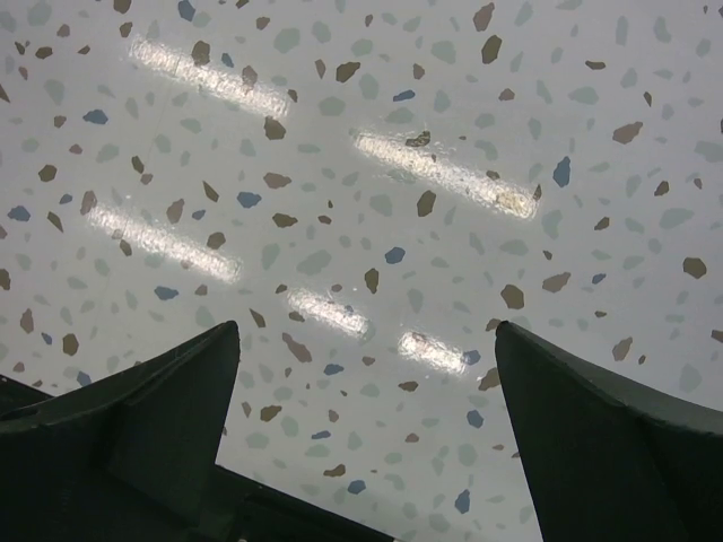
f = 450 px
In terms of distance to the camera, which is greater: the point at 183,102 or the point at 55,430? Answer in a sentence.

It's the point at 183,102.

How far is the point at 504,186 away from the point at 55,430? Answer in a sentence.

It comes to 31.8 cm.

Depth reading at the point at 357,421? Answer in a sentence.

The depth is 36.2 cm.

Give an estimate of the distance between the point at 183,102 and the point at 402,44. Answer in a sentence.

It's about 17.0 cm.

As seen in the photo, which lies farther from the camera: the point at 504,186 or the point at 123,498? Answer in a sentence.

I think the point at 504,186.

